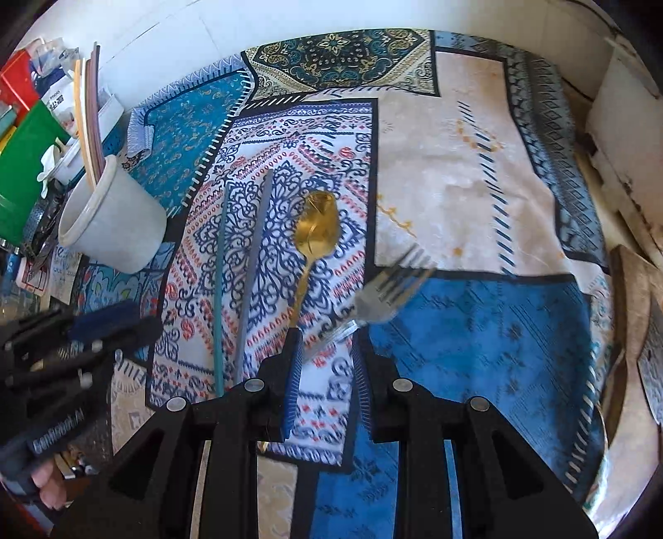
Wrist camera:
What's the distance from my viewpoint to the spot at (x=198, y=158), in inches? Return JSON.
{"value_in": 9.8}
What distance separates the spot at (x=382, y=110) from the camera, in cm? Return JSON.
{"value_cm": 21.9}
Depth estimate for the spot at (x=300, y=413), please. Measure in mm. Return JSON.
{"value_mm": 145}
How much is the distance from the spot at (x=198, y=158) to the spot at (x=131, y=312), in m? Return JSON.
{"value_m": 0.195}
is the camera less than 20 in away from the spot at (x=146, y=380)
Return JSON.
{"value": true}
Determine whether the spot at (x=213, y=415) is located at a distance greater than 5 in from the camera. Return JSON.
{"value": false}
